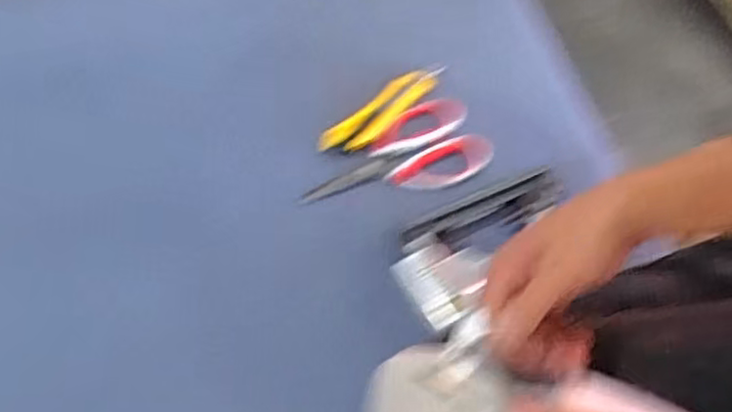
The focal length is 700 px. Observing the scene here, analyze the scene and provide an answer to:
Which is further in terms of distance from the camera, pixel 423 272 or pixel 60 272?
pixel 60 272

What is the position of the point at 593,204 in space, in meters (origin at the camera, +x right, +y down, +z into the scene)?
(0.143, -0.001, 0.430)

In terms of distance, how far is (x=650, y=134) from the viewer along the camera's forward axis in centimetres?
178.1

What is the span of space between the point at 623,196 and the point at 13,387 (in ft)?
2.35

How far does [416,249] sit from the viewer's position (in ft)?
2.10

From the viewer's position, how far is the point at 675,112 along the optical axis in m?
1.77

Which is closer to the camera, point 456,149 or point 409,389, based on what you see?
point 409,389

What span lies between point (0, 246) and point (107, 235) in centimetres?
11.6

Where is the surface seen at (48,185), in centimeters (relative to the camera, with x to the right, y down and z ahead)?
(-35.3, -2.3, 80.8)

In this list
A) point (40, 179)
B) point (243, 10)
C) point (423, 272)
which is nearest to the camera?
point (423, 272)

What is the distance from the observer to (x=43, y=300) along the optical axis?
2.706 feet

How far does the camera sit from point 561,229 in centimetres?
43.0

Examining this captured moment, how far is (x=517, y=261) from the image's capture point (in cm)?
43.3

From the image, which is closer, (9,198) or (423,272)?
(423,272)

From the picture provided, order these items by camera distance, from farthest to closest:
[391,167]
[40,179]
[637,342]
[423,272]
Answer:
1. [40,179]
2. [391,167]
3. [423,272]
4. [637,342]

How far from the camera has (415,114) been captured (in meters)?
0.77

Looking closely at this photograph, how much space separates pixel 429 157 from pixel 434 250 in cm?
13.4

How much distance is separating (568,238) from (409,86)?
39.2 cm

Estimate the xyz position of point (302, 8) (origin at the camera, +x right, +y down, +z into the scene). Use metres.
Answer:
(-0.081, -0.255, 0.911)

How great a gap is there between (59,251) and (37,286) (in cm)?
4.6

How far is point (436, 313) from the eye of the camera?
605 millimetres

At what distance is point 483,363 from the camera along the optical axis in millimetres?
432

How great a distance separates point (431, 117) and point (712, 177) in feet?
1.28
